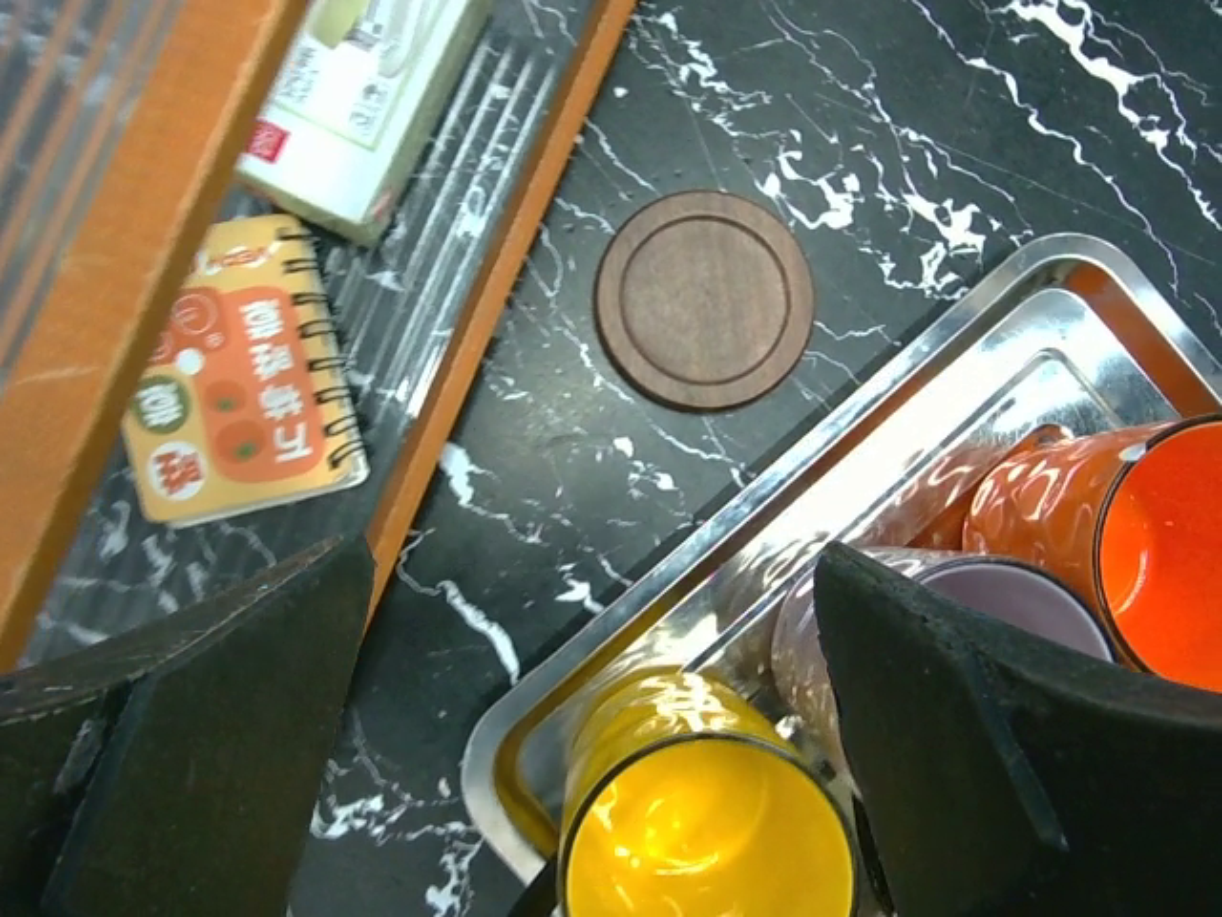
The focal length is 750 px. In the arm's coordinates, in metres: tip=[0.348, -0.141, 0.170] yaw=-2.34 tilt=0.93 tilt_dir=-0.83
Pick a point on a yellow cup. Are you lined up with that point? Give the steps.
Yellow cup: pixel (697, 816)
Spot straight below the gripper: (567, 533)
Gap right in the image ≈ 0.052 m
Gap up in the image ≈ -0.111 m
Image right, in the arm's axes = (cos(yaw), sin(yaw)) = (cos(-2.34), sin(-2.34)) = (-0.696, -0.718)
Image up, in the arm's axes = (-sin(yaw), cos(yaw)) = (0.718, -0.696)
Move = gap right × image right + gap up × image up = 0.052 × (-0.696, -0.718) + (-0.111) × (0.718, -0.696) = (-0.116, 0.040) m
New position = tip + move = (0.348, -0.141) + (-0.116, 0.040) = (0.232, -0.101) m
Distance to move = √((-0.116)² + 0.040²) = 0.123 m
Lined up (within 0.02 m)? 0.123 ≥ 0.02, so no
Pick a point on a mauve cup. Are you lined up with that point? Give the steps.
Mauve cup: pixel (1007, 591)
Spot straight below the gripper: (567, 533)
Gap right in the image ≈ 0.135 m
Gap up in the image ≈ -0.016 m
Image right, in the arm's axes = (cos(yaw), sin(yaw)) = (cos(-2.34), sin(-2.34)) = (-0.696, -0.718)
Image up, in the arm's axes = (-sin(yaw), cos(yaw)) = (0.718, -0.696)
Move = gap right × image right + gap up × image up = 0.135 × (-0.696, -0.718) + (-0.016) × (0.718, -0.696) = (-0.105, -0.086) m
New position = tip + move = (0.348, -0.141) + (-0.105, -0.086) = (0.243, -0.227) m
Distance to move = √((-0.105)² + (-0.086)²) = 0.136 m
Lined up (within 0.02 m)? 0.136 ≥ 0.02, so no
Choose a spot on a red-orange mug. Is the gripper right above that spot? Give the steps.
Red-orange mug: pixel (1127, 539)
Spot straight below the gripper: (567, 533)
Gap right in the image ≈ 0.228 m
Gap up in the image ≈ -0.003 m
Image right, in the arm's axes = (cos(yaw), sin(yaw)) = (cos(-2.34), sin(-2.34)) = (-0.696, -0.718)
Image up, in the arm's axes = (-sin(yaw), cos(yaw)) = (0.718, -0.696)
Move = gap right × image right + gap up × image up = 0.228 × (-0.696, -0.718) + (-0.003) × (0.718, -0.696) = (-0.161, -0.162) m
New position = tip + move = (0.348, -0.141) + (-0.161, -0.162) = (0.187, -0.303) m
Distance to move = √((-0.161)² + (-0.162)²) = 0.228 m
Lined up (within 0.02 m)? 0.228 ≥ 0.02, so no
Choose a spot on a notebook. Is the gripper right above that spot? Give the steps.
Notebook: pixel (239, 421)
Spot straight below the gripper: (567, 533)
Gap right in the image ≈ -0.124 m
Gap up in the image ≈ 0.042 m
Image right, in the arm's axes = (cos(yaw), sin(yaw)) = (cos(-2.34), sin(-2.34)) = (-0.696, -0.718)
Image up, in the arm's axes = (-sin(yaw), cos(yaw)) = (0.718, -0.696)
Move = gap right × image right + gap up × image up = -0.124 × (-0.696, -0.718) + 0.042 × (0.718, -0.696) = (0.116, 0.060) m
New position = tip + move = (0.348, -0.141) + (0.116, 0.060) = (0.464, -0.081) m
Distance to move = √(0.116² + 0.060²) = 0.131 m
Lined up (within 0.02 m)? 0.131 ≥ 0.02, so no
